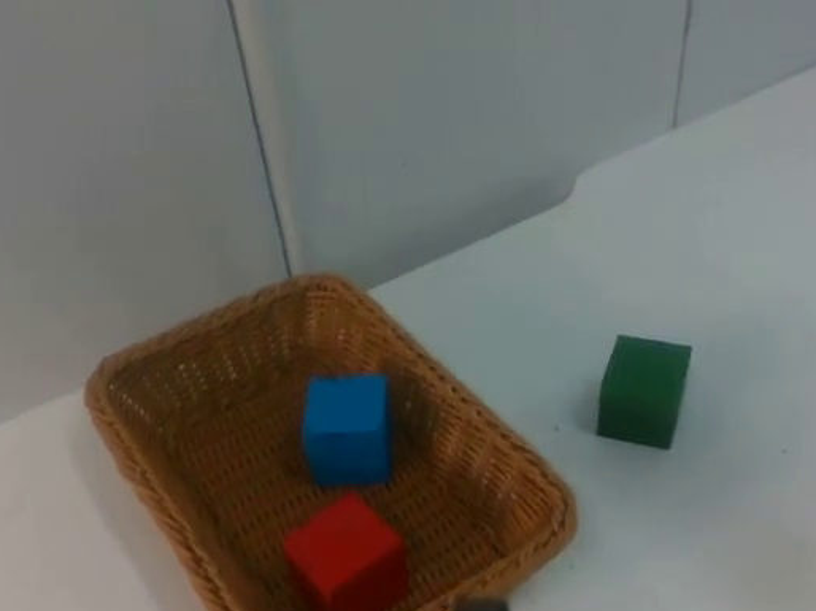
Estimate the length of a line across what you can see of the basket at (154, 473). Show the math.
Actual size ≈ 19.7 cm
Edge pixels: (180, 560), (457, 381)
Size in pixels = √((457 - 180)² + (560 - 381)²) = 330 px
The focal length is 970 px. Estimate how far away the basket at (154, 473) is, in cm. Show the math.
Depth = focal length × actual size / size in pixels = 970 × 19.7 / 330 = 57.9 cm
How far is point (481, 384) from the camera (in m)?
0.693
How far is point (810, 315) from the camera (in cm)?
72.3
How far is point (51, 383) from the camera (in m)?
0.705
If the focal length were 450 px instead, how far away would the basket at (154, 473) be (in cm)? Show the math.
Depth = focal length × actual size / size in pixels = 450 × 19.7 / 330 = 26.9 cm
